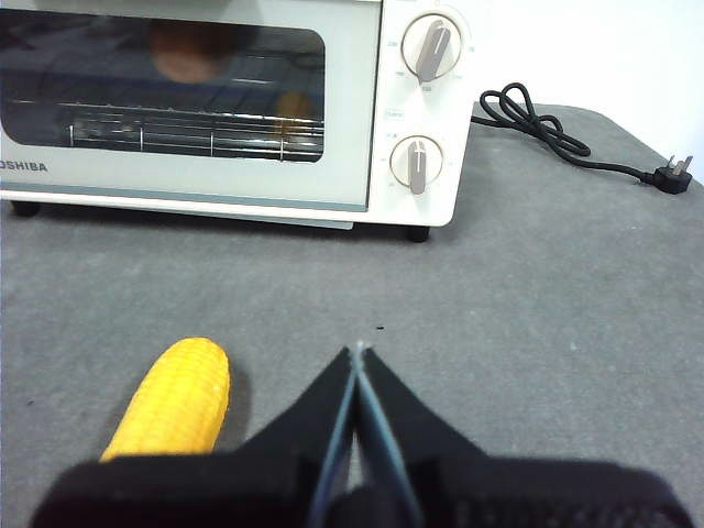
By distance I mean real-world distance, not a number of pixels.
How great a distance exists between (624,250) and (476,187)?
151 mm

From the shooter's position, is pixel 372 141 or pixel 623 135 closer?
pixel 372 141

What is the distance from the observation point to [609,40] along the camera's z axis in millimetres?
726

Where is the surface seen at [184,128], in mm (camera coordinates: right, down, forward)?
(-122, -93, 344)

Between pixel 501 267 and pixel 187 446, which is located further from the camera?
pixel 501 267

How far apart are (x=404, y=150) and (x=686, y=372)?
0.23m

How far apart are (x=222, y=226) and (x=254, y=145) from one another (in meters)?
0.09

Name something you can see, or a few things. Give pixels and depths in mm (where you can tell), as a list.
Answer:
- black power cord (551, 133)
- corn cob (176, 402): 206 mm
- potato (191, 50)
- table (528, 286): 367 mm
- oven (354, 133): 339 mm

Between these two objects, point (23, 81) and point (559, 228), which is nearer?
point (23, 81)

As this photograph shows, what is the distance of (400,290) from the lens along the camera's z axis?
35.2 centimetres

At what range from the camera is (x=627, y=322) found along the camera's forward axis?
34.0 centimetres

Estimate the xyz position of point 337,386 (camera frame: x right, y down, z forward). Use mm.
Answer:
(-5, 26, 103)

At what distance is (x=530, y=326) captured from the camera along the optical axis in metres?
0.33

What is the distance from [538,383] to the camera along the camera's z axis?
28.8 cm

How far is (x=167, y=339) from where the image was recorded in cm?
29.5

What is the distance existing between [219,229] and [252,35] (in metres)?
0.15

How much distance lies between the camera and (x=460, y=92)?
12.62 inches

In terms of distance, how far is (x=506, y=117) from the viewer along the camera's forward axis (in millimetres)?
656
